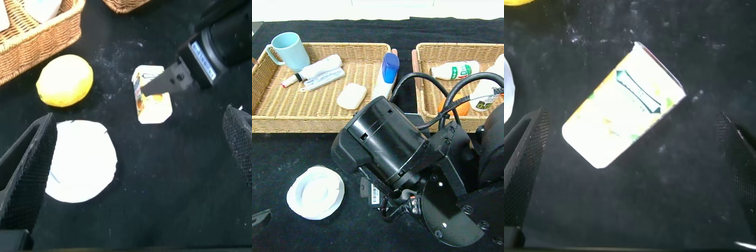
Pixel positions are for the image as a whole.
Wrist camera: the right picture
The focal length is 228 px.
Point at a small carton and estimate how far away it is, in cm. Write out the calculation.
Pixel: (622, 105)
Opposite edges: (581, 155), (663, 65)
Apparent span = √((663 - 581)² + (155 - 65)²) = 122 px
True span ≈ 8.2 cm
Depth = focal length × true span / apparent span = 228 × 8.2 / 122 = 15.3 cm
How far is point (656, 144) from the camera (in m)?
0.188
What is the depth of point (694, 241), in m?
0.215
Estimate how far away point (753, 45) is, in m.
0.149
